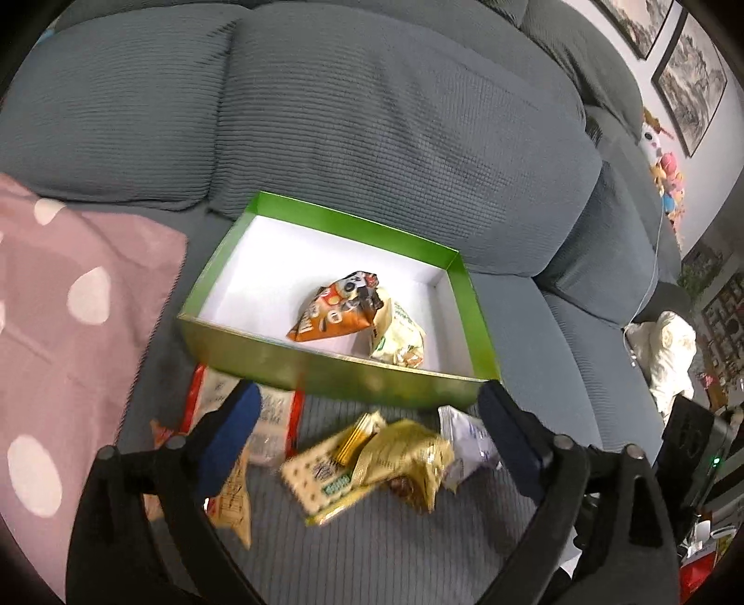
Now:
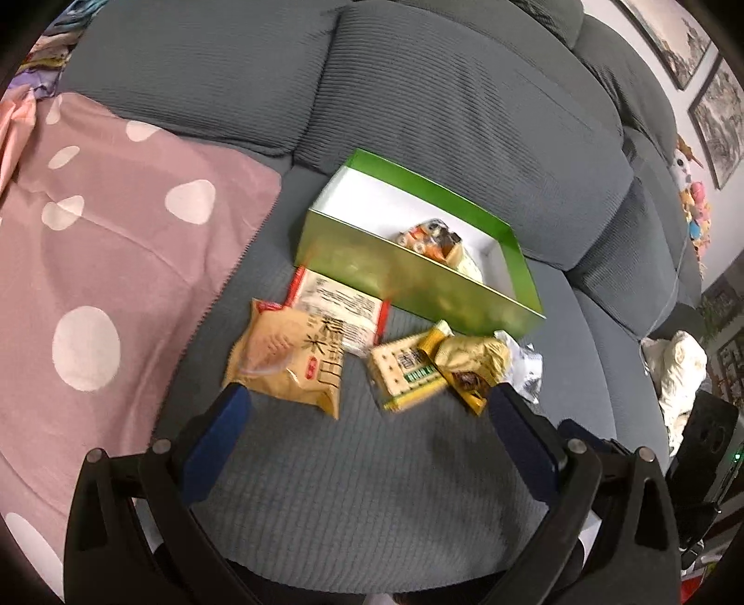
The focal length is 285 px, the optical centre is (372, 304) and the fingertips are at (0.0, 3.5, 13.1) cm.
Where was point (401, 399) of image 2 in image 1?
[321, 514]
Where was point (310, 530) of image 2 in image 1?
out of view
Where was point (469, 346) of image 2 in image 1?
[393, 456]
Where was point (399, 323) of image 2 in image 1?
[318, 415]
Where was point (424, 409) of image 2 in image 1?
[352, 517]
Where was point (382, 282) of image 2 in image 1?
[291, 375]
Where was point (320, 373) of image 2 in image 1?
[220, 510]
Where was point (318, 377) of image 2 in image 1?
[219, 515]
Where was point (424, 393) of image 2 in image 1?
[348, 502]
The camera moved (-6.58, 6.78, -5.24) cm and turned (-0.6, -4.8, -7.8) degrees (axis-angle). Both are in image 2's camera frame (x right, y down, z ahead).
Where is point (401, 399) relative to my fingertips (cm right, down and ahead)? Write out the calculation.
Match in image 1: (321, 514)
Lens distortion: too large to triangulate
Depth by eye ≈ 21.8 cm
Right of the camera ≈ 2.3 cm
Down from the camera ≈ 7.5 cm
Offset = (right, down, depth) − fingertips = (2.3, 7.5, 21.8) − (0.0, 3.5, 13.1) = (2.3, 4.0, 8.7) cm
Would the fingertips close on that exact spot? no
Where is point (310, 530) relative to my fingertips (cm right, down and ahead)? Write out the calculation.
Match in image 1: out of view, so can't triangulate
Depth by eye ≈ 14.4 cm
Right of the camera ≈ -4.2 cm
Down from the camera ≈ 15.2 cm
Offset = (right, down, depth) − fingertips = (-4.2, 15.2, 14.4) − (0.0, 3.5, 13.1) = (-4.2, 11.7, 1.3) cm
Would the fingertips close on that exact spot? no
